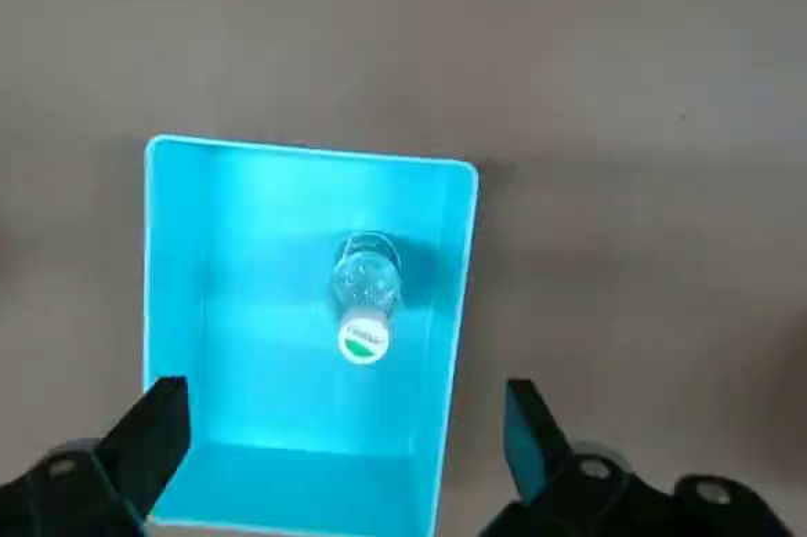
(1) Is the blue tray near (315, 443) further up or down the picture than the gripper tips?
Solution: down
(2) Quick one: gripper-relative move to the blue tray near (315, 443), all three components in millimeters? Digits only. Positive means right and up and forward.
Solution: [-60, -224, +348]
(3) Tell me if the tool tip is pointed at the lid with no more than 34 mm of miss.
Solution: no
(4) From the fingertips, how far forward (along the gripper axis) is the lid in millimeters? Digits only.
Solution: 162
